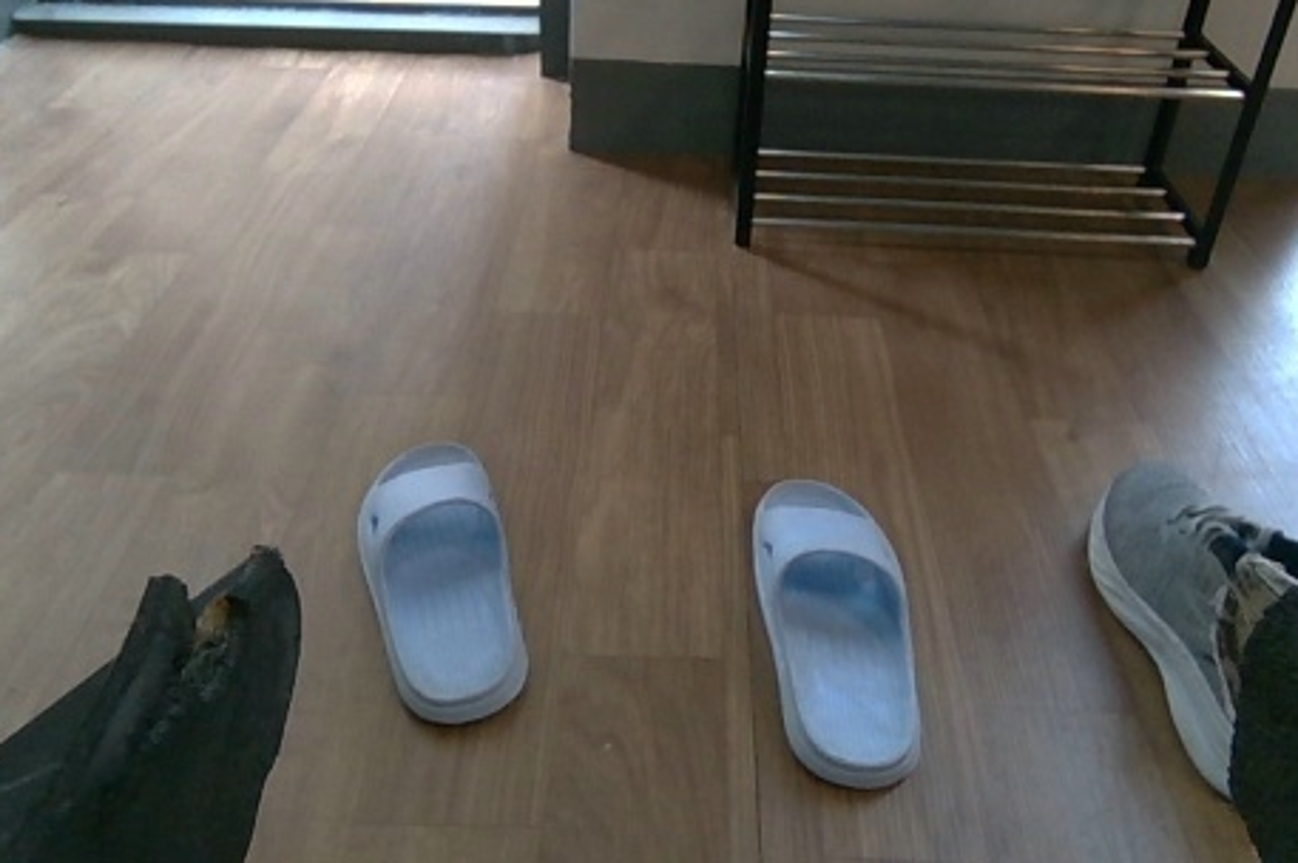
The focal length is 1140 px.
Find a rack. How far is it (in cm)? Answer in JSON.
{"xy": [1106, 205], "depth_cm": 126.3}
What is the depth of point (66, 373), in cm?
98.6
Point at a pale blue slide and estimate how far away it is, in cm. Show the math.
Position in the image: (430, 526)
Edges: (377, 601), (509, 568)
Span in the image = √((509 - 377)² + (601 - 568)²) = 136 px
Physical span ≈ 8.7 cm
Distance from the camera = focal length · physical span / span in the image = 1140 · 8.7 / 136 = 72.9 cm
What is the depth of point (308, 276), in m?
1.14
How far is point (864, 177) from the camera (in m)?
1.31
